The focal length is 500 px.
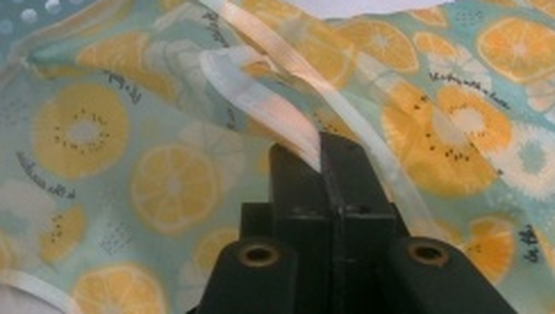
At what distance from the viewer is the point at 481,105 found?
0.28 m

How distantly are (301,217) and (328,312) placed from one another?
0.055 ft

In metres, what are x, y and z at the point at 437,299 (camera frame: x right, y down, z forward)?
(0.020, 0.018, 0.063)

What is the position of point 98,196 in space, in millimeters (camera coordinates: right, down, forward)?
(-81, 18, 224)

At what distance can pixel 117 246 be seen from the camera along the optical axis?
0.759ft

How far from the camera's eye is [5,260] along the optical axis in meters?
0.23

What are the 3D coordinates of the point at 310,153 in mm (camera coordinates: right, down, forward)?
(7, -1, 108)

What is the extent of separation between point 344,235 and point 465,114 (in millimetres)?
223

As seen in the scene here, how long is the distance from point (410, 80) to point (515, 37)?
7.3cm

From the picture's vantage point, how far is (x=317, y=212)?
8.3cm

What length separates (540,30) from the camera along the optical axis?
0.30 meters

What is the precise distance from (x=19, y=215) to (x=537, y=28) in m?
0.31

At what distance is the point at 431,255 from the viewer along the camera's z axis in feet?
0.24

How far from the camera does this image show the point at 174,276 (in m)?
0.23

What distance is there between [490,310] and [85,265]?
0.693 feet

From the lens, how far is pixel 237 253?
72 mm

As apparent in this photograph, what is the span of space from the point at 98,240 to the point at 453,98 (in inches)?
8.10

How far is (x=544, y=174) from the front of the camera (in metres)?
0.25
